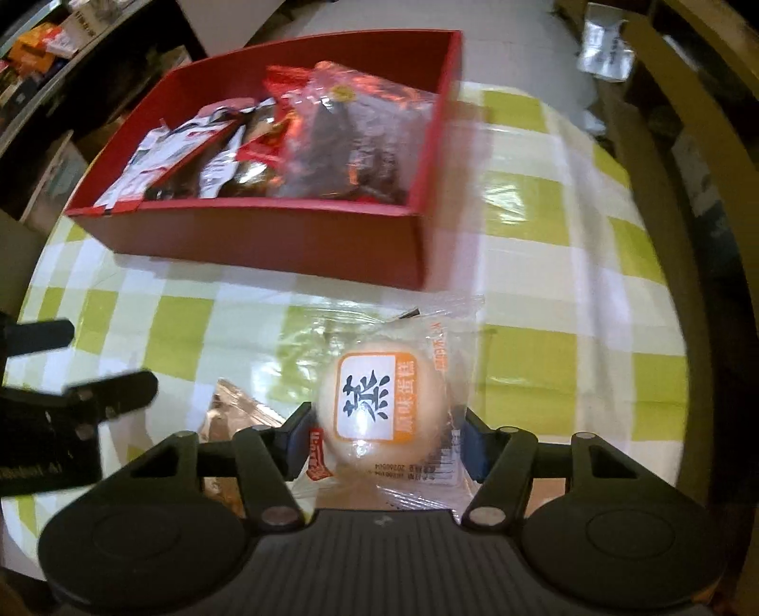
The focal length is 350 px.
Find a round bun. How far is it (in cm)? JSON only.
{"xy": [391, 415], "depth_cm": 12.1}
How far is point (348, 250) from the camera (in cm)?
16.5
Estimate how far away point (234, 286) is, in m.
0.210
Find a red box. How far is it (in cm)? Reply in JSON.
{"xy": [367, 242], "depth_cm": 15.3}
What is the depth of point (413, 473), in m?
0.124
